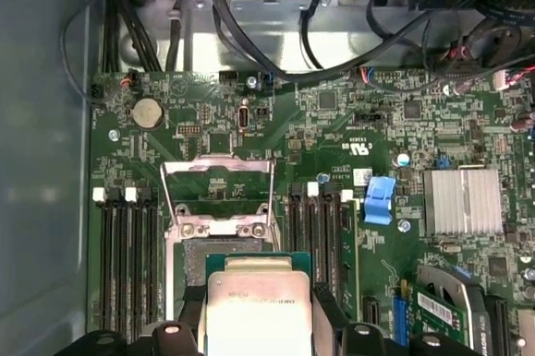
(1) How long would the blue connector be if I held it up to a ruler?
Solution: 31 millimetres
(2) I'd like the distance from the camera to the silver heatsink.
a. 233 millimetres
b. 341 millimetres
Solution: a
(3) Set the gripper width for the blue connector: how wide is it?
Solution: 18 millimetres
(4) Camera-to-cpu cover range?
a. 457 millimetres
b. 130 millimetres
c. 857 millimetres
d. 243 millimetres
Solution: d
(5) What's the distance from my viewpoint to the blue connector?
a. 170 millimetres
b. 241 millimetres
Solution: b
